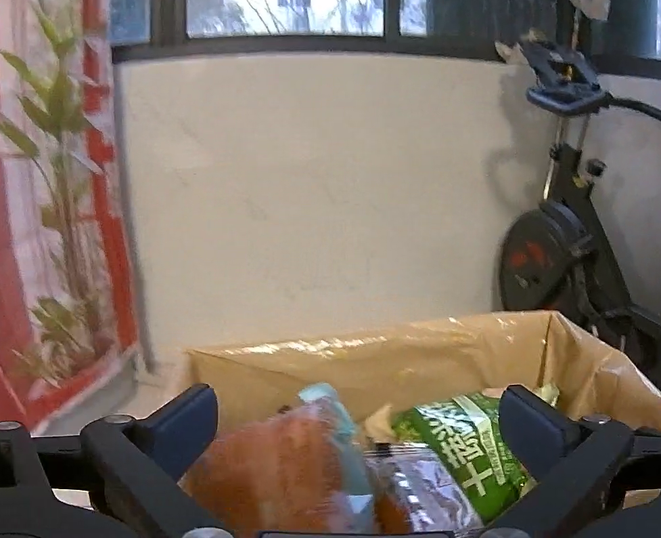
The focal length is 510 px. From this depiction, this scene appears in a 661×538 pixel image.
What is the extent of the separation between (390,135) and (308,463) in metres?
1.43

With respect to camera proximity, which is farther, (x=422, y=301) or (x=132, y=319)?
(x=422, y=301)

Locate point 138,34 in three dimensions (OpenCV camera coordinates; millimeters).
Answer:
(-630, -753, 1430)

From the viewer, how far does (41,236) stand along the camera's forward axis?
0.99 metres

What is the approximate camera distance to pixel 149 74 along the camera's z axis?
1.34m

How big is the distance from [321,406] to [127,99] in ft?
4.53

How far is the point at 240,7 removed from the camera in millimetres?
1458

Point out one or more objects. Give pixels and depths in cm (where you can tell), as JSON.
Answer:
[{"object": "clear-wrapped packet", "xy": [418, 492]}, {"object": "cardboard box", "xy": [432, 350], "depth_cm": 36.3}, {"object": "orange-brown packet", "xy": [276, 470], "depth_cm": 23.1}]

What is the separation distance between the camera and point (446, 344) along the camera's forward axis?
14.31 inches

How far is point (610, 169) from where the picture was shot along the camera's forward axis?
4.737 feet

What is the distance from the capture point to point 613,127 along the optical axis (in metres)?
1.39

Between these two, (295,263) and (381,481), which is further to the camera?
(295,263)

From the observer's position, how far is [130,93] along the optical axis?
1348 millimetres

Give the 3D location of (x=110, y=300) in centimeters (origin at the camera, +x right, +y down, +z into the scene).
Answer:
(-57.8, 8.1, 123.9)

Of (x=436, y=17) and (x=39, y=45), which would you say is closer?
(x=39, y=45)

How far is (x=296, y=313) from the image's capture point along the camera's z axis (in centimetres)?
169.7

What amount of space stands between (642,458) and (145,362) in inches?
65.13

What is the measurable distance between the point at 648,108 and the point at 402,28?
849 millimetres
